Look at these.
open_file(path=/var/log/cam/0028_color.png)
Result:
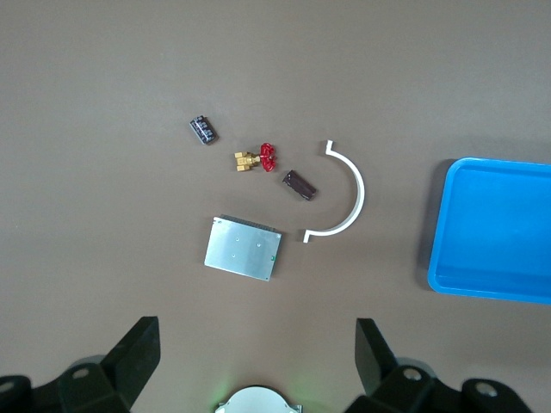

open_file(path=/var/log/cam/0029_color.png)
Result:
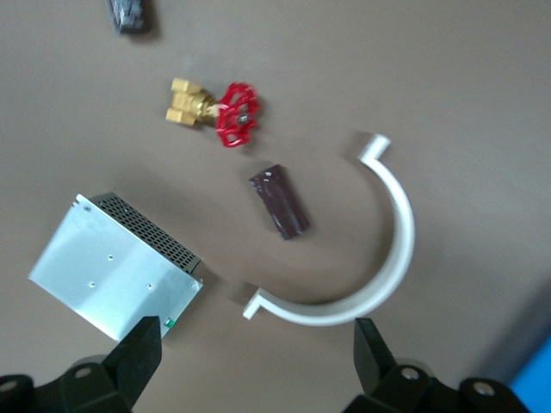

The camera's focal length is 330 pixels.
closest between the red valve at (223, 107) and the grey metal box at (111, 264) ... the red valve
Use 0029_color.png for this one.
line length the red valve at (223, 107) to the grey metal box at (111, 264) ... 0.167m
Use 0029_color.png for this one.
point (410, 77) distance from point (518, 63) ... 0.086m
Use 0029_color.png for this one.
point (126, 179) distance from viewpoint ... 0.312m
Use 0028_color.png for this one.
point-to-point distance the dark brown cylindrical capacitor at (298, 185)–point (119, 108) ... 0.371m
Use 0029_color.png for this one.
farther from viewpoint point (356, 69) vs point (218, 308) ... point (218, 308)
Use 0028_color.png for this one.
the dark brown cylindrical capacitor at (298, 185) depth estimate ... 0.629m
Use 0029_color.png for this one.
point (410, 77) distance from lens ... 0.277m
